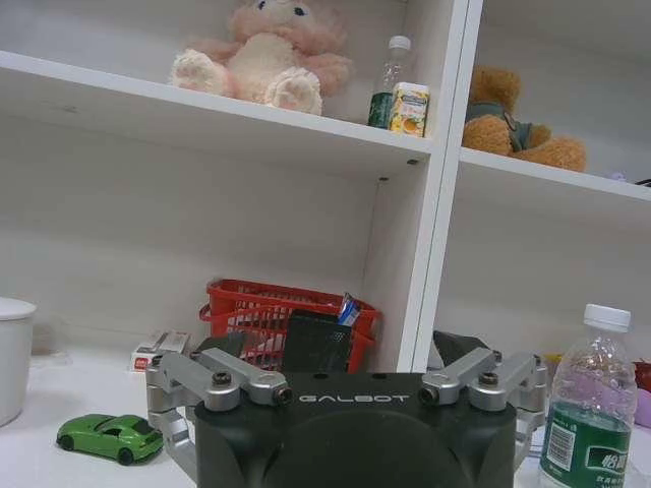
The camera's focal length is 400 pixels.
Query: I'd like to know the distance between the spot at pixel (493, 193) and the spot at pixel (305, 341).
(A) 16.4 inches
(B) 26.1 inches
Result: (A)
Query: Is it the spot at pixel (403, 177) or the spot at pixel (305, 341) that's farther from the camera?
(A) the spot at pixel (305, 341)
(B) the spot at pixel (403, 177)
Result: (B)
Query: How far away does the spot at pixel (318, 34) sit from the point where this was shot?
(A) 16.0 inches
(B) 24.2 inches
(C) 36.7 inches
(D) 55.5 inches
Result: (B)
Query: Depth comparison between the spot at pixel (17, 390) and the spot at pixel (105, 316): which is farther?
(A) the spot at pixel (105, 316)
(B) the spot at pixel (17, 390)
Result: (A)
Query: I'd like the distance from the camera to the spot at pixel (493, 193).
(A) 25.9 inches
(B) 13.1 inches
Result: (A)
Query: Check whether the distance from the camera to the spot at pixel (251, 36) is below 53 inches.
(A) Yes
(B) No
Result: (A)
